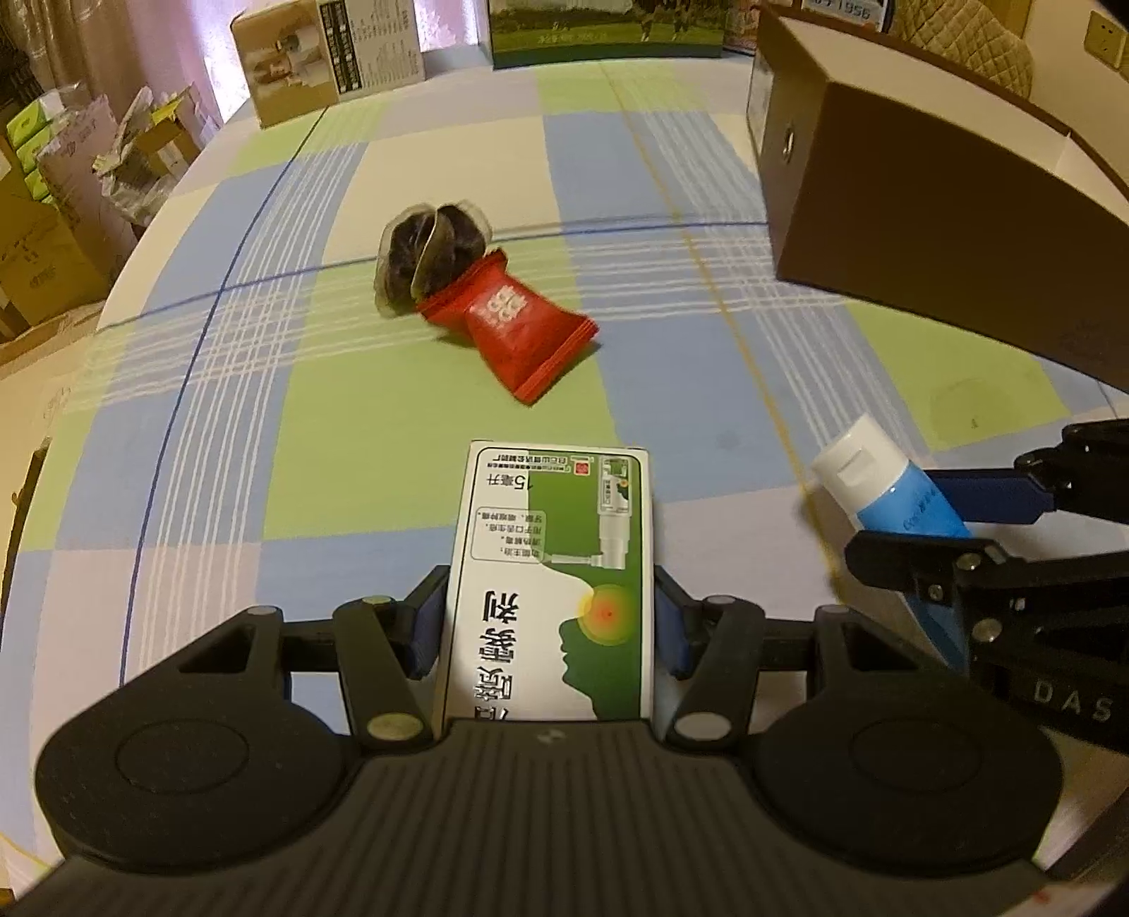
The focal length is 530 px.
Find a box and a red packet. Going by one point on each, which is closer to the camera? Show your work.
Box: at (550, 593), depth: about 13.3 cm
Red packet: at (527, 338), depth: about 21.8 cm
Depths: 13.3 < 21.8
Closer to the camera: box
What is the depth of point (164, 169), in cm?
71.7
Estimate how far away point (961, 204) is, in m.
0.180
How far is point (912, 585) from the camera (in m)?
0.124
